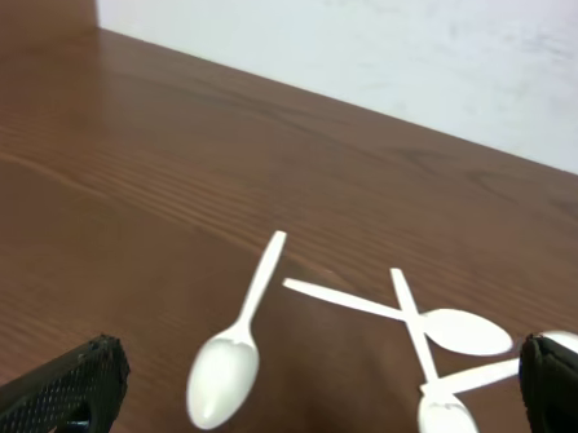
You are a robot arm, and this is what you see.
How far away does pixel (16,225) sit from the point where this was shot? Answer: 33.2 centimeters
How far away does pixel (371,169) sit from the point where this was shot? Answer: 47.5 centimeters
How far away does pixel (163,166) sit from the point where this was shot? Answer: 42.1 centimeters
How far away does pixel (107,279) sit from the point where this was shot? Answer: 30.4 centimeters
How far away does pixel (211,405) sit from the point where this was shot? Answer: 24.1 centimeters
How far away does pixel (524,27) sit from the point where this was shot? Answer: 48.0 centimeters
